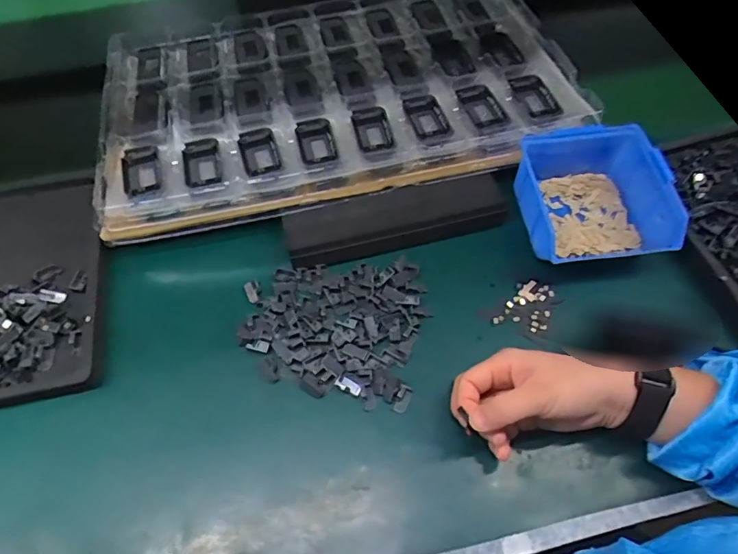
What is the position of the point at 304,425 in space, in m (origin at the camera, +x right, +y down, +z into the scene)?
(-0.055, 0.126, 0.431)

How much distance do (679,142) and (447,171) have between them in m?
0.254

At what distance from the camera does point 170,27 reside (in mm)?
833

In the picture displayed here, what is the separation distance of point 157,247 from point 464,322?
0.311 metres

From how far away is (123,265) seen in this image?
0.500 m

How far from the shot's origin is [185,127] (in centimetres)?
54.1

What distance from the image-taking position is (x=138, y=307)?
1.582 feet

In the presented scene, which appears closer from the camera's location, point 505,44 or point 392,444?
point 392,444

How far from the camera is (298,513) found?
398 mm

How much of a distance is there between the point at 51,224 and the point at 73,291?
0.318 feet

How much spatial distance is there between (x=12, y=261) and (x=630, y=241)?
0.618 metres

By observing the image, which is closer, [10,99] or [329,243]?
[329,243]

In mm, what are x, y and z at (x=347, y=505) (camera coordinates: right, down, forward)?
(-17, 180, 400)

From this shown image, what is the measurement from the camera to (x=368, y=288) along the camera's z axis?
481mm

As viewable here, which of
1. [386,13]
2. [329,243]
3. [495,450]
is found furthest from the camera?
[386,13]

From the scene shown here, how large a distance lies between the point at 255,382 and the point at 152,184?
22.4 centimetres

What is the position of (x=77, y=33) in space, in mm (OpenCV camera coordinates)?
(-509, -426, 887)

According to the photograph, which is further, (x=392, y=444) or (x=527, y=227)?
(x=527, y=227)

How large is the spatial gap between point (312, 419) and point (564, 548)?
0.216m

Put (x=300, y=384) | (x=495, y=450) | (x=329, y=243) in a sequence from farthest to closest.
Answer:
(x=329, y=243) > (x=300, y=384) > (x=495, y=450)

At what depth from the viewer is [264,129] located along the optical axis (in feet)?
1.756

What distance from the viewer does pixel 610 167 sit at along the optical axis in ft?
1.708

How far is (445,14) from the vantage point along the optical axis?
0.624 meters
